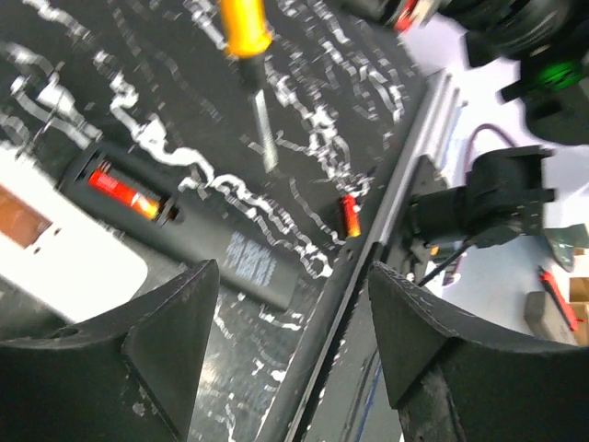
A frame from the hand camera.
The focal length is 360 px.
[request] So to get the orange-red battery located at (101, 180) to the screwdriver located at (244, 17), are we moving it closer to the camera or farther from the camera? Format: JSON
[reply] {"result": "closer"}
[request] Is the printed label located at (248, 258) closer to the camera or farther from it than the screwdriver located at (244, 17)? Format: JSON
[reply] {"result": "farther"}
[request] If the printed label located at (248, 258) were picked up and set down at the white remote located at (62, 258), which way would it have moved across the image: left or right? Format: JSON
[reply] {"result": "left"}
[request] would sliding the gripper to the right take it further from the orange-red battery located at (101, 180)? Format: JSON
[reply] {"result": true}
[request] Which is it in the photo: is the orange-red battery located at (101, 180) to the left or to the right of the screwdriver located at (244, 17)? Format: JSON
[reply] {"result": "left"}
[request] Vertically in the image, from the orange-red battery located at (101, 180) to the printed label located at (248, 258): up or down? Format: JSON
[reply] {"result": "down"}
[request] In the displayed image, does the screwdriver located at (244, 17) lie down or up relative to the orange-red battery located at (101, 180)? Format: JSON
[reply] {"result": "up"}
